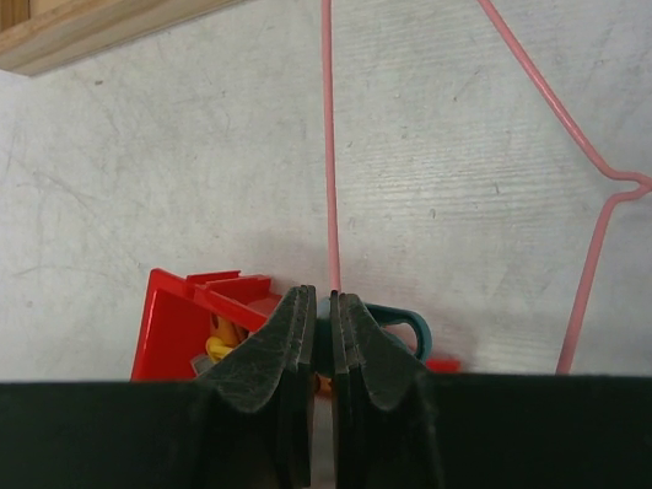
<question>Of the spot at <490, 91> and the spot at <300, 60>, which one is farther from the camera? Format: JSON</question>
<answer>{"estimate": "spot at <300, 60>"}</answer>
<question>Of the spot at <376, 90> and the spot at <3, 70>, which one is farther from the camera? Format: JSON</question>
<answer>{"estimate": "spot at <3, 70>"}</answer>
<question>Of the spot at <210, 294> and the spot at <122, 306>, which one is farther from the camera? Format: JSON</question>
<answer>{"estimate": "spot at <122, 306>"}</answer>
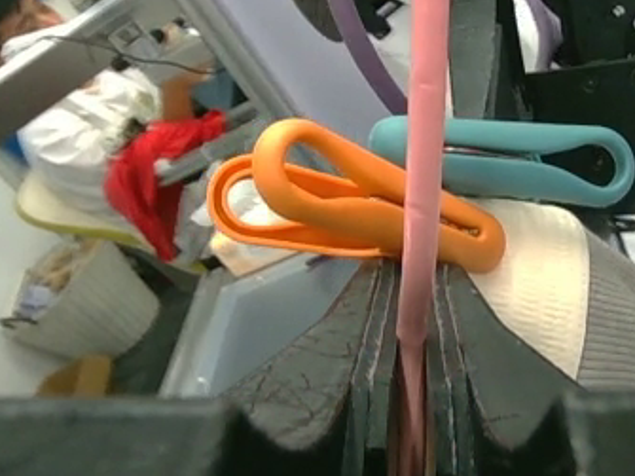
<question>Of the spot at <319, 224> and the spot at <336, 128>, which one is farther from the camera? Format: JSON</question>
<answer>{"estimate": "spot at <336, 128>"}</answer>
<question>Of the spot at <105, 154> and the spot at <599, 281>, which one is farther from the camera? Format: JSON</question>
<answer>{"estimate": "spot at <105, 154>"}</answer>
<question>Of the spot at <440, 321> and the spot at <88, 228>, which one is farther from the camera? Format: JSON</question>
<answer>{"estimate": "spot at <88, 228>"}</answer>
